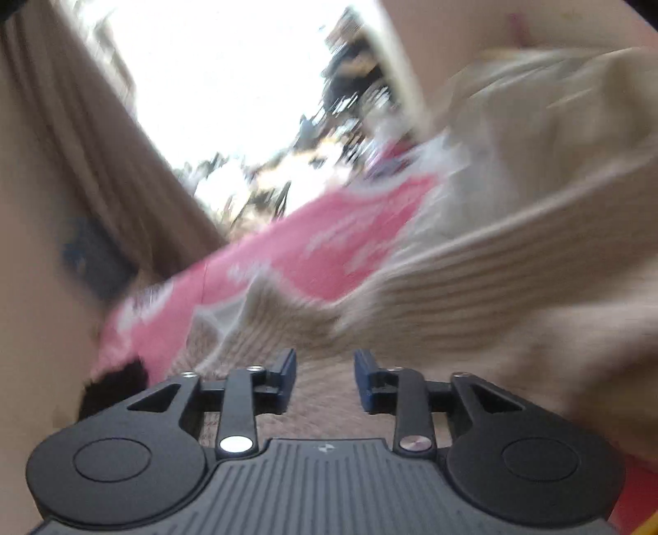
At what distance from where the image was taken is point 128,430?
0.051 m

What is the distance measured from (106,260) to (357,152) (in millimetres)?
1517

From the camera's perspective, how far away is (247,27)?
1.873m

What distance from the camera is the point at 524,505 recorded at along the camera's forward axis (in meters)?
0.034

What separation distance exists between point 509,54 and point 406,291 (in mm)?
1193

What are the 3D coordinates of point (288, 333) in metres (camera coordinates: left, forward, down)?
(0.041, 0.301, 0.047)

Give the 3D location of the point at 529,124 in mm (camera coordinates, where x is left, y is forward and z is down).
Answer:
(-153, 173, -122)

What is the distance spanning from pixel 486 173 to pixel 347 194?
30.7cm

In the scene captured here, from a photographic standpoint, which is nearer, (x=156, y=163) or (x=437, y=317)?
(x=437, y=317)

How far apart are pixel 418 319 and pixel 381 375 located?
0.150 meters

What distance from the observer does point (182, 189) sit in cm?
123.5

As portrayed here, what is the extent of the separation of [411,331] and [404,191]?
0.264 meters

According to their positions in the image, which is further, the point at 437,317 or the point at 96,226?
the point at 96,226

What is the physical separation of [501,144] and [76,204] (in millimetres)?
1669

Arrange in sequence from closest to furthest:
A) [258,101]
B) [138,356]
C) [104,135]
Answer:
[138,356] < [104,135] < [258,101]

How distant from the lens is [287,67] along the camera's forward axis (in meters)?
2.175

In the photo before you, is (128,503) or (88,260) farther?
(88,260)

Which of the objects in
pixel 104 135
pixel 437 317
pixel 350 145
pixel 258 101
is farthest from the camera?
pixel 258 101

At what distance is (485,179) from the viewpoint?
0.727ft

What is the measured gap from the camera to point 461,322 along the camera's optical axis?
0.210 meters

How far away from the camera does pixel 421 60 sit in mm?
1035

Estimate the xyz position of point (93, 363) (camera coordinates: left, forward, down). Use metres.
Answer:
(0.528, 0.522, 0.175)

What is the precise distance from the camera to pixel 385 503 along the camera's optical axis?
0.040m
